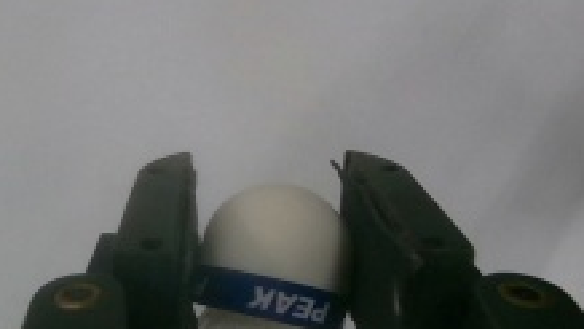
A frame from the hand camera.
**Where along the depth axis is the spot at column 373, row 239, counting from the camera?
A. 0.09 metres
B. 0.17 metres**
A. 0.09 metres

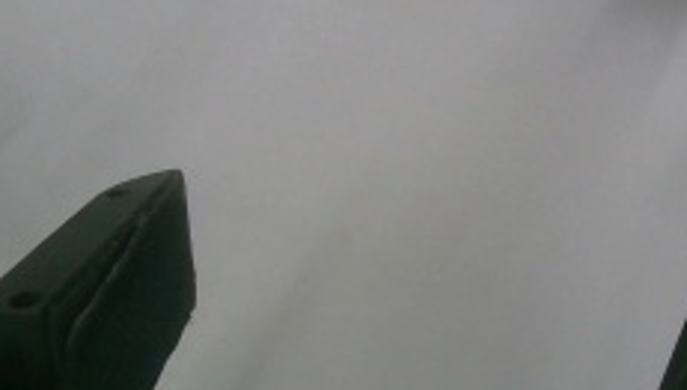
**Where along the depth axis is the spot at column 605, row 227, counting from the camera?
A. 0.17 metres
B. 0.29 metres**
B. 0.29 metres

